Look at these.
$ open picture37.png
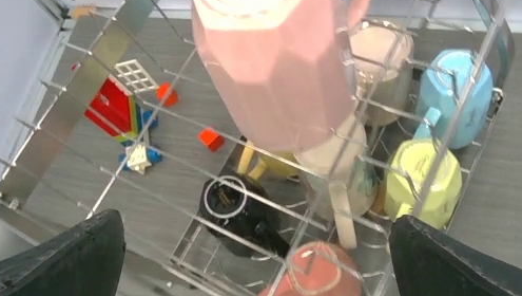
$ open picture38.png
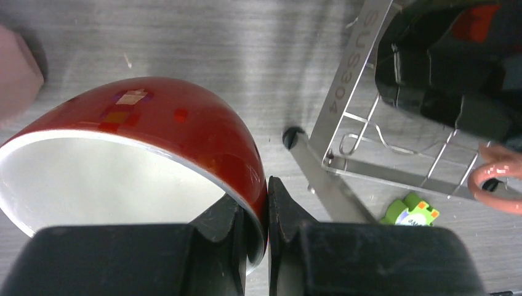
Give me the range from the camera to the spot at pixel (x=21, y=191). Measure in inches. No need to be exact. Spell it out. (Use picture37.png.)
Twelve inches
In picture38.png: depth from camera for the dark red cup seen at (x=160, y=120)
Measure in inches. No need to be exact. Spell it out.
Four inches
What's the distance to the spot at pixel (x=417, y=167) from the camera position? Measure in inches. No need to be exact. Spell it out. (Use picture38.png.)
Eleven inches
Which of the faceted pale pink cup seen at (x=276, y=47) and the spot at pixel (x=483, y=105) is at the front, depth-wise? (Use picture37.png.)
The faceted pale pink cup seen at (x=276, y=47)
